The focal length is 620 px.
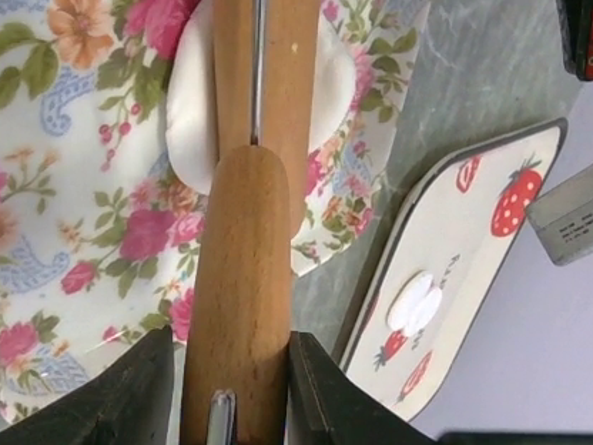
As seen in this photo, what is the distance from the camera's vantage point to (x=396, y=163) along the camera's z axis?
37.6cm

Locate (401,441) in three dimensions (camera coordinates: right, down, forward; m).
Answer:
(0.013, 0.028, 0.078)

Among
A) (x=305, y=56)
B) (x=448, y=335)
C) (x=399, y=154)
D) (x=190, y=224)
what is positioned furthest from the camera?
(x=448, y=335)

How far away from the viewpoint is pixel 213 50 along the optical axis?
203 mm

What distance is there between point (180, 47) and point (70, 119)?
42 mm

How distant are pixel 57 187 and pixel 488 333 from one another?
0.604 metres

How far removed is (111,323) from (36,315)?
1.47 inches

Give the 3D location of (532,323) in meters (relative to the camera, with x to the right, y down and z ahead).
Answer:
(0.249, 0.107, 0.668)

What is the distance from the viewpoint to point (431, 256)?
1.616 feet

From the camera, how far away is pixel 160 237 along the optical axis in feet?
0.787

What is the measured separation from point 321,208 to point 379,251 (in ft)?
0.349

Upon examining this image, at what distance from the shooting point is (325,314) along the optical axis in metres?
0.407

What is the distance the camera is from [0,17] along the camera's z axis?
15.3 centimetres

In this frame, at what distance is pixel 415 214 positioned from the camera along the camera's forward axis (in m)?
0.421

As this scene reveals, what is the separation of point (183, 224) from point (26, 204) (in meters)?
0.072

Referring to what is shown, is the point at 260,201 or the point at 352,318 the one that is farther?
the point at 352,318

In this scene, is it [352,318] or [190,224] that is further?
[352,318]

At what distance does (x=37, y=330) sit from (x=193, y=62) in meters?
0.108

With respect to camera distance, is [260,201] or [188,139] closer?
[260,201]

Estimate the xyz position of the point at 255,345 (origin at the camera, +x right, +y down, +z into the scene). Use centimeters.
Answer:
(-0.9, 2.6, 12.7)

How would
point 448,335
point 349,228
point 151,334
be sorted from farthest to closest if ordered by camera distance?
point 448,335 > point 349,228 > point 151,334

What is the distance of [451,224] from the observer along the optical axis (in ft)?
1.611

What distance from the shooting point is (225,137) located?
19.5cm
